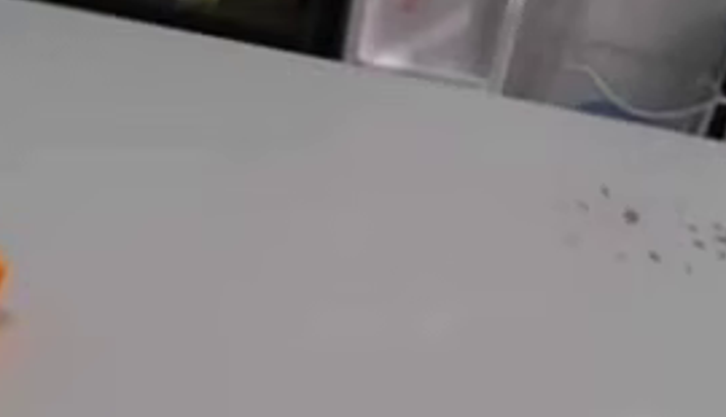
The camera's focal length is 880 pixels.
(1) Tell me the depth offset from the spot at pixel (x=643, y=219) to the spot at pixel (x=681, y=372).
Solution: -0.13 m
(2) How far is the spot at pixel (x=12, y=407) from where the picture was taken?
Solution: 0.34 m
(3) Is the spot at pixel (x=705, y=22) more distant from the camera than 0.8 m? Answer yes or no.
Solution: yes
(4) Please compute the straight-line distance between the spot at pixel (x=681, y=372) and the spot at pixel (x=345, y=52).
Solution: 1.30 m
